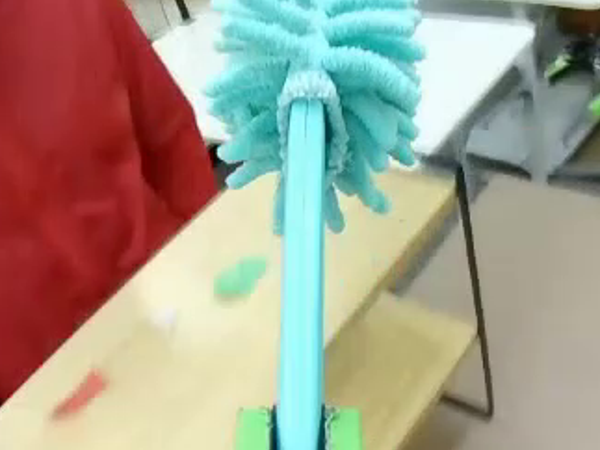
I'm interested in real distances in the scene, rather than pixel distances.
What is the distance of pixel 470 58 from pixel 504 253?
0.62 metres

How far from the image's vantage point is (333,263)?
50.3cm

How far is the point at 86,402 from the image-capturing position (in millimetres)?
461

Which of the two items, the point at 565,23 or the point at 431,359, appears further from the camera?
the point at 565,23

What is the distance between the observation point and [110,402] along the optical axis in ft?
1.50

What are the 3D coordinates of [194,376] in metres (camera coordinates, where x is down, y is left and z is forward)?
(0.104, 0.073, 0.455)

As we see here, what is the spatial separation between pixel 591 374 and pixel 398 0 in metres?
0.68

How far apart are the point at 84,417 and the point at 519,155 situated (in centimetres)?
221.4

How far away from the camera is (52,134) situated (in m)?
0.66

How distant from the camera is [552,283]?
0.87m

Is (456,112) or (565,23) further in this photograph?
(565,23)

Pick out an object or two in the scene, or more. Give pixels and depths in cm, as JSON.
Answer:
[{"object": "shelf", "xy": [171, 382], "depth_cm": 45.7}]

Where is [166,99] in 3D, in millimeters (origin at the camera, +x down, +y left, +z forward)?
(-157, 165, 820)

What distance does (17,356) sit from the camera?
2.228 feet

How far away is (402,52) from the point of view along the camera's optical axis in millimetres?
187

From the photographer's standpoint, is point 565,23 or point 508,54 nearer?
point 508,54

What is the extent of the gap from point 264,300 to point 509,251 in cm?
54.6

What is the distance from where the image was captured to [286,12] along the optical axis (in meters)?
0.18
